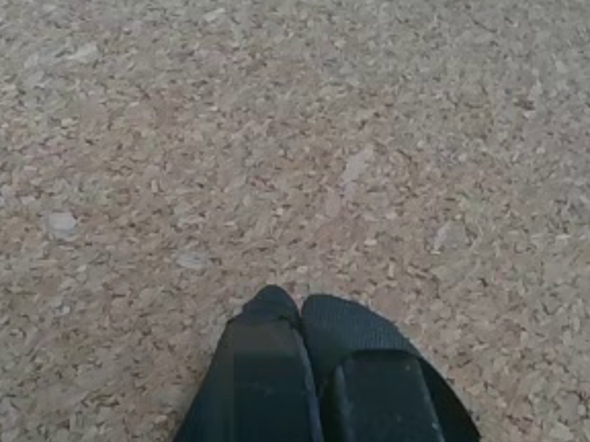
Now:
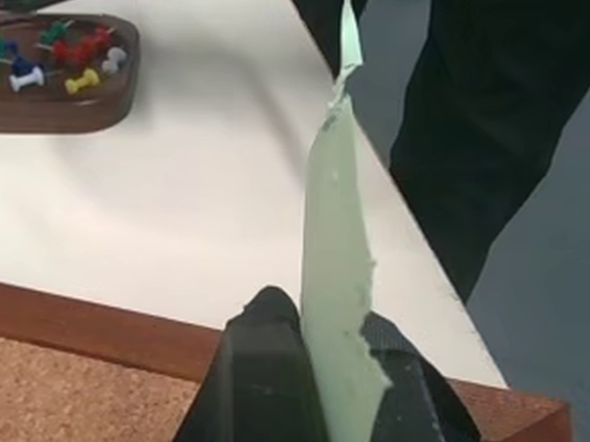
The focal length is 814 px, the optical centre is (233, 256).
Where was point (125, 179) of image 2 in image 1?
out of view
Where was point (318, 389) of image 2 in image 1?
on the gripper
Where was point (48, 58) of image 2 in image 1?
out of view
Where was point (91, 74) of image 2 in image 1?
out of view
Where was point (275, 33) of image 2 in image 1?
out of view
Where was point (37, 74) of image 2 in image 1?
out of view
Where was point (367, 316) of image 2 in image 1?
on the gripper
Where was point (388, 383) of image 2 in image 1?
on the gripper
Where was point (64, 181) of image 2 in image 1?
out of view
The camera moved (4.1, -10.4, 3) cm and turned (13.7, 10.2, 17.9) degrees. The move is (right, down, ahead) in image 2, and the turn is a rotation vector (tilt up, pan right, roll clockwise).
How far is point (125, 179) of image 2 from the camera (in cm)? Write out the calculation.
In image 1: out of view, so can't triangulate
Depth by eye ≈ 30.2 cm
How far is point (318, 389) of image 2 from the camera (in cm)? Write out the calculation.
In image 1: it moves with the camera, so can't triangulate
Depth by eye ≈ 7.5 cm
